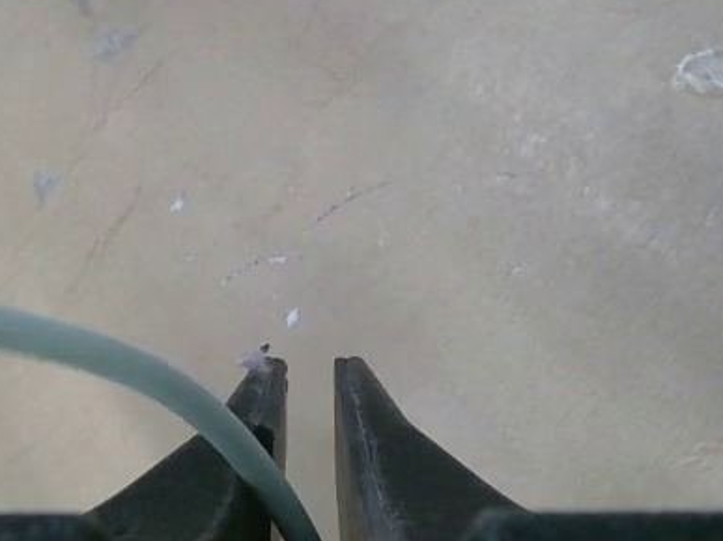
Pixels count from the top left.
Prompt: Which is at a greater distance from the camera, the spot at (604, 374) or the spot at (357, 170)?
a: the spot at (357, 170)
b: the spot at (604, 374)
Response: a

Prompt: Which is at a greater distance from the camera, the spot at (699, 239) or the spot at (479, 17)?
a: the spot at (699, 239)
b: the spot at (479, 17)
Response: b

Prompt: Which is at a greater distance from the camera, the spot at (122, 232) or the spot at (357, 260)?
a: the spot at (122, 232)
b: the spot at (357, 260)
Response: a

